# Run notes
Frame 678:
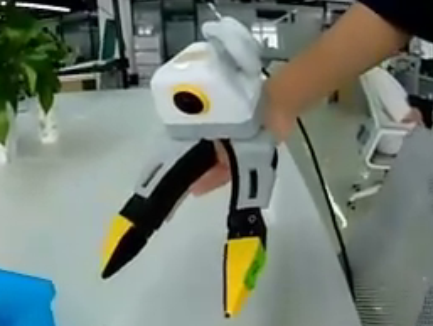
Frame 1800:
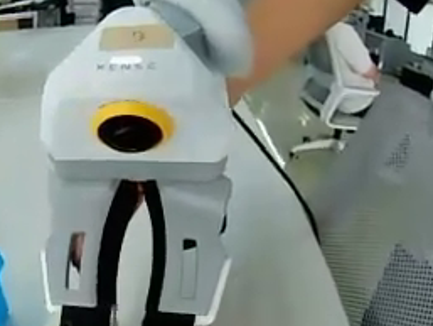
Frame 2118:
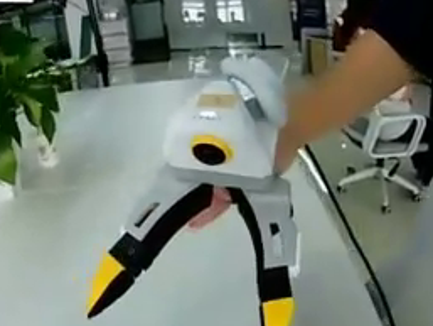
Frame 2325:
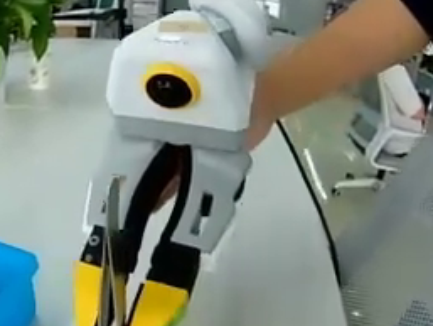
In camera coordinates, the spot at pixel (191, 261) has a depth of 16.7 centimetres.
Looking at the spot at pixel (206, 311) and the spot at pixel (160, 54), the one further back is the spot at pixel (206, 311).
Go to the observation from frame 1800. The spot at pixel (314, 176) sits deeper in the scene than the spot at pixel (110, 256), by 192.1 centimetres.
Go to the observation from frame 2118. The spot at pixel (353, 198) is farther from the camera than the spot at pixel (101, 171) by 141.6 centimetres.
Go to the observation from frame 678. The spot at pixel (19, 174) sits 57.6 centimetres from the camera.
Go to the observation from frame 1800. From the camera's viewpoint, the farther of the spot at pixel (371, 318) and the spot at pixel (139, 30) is the spot at pixel (371, 318).
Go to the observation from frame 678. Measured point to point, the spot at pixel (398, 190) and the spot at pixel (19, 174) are 59.7 centimetres apart.
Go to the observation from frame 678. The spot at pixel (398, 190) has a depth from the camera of 32.7 centimetres.
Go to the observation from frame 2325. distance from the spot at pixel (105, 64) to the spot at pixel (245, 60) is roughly 97.7 centimetres
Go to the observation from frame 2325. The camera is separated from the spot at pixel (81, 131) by 54.4 centimetres.
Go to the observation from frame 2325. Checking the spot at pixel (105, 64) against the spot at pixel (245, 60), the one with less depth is the spot at pixel (245, 60).
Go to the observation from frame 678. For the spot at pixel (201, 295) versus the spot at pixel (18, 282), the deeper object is the spot at pixel (201, 295).
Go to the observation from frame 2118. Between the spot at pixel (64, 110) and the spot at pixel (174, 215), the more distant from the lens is the spot at pixel (64, 110).
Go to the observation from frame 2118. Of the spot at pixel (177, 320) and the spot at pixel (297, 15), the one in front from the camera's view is the spot at pixel (177, 320).
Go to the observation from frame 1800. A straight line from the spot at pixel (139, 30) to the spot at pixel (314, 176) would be 204.9 centimetres long.
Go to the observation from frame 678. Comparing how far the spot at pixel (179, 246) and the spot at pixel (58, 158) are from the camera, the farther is the spot at pixel (58, 158).
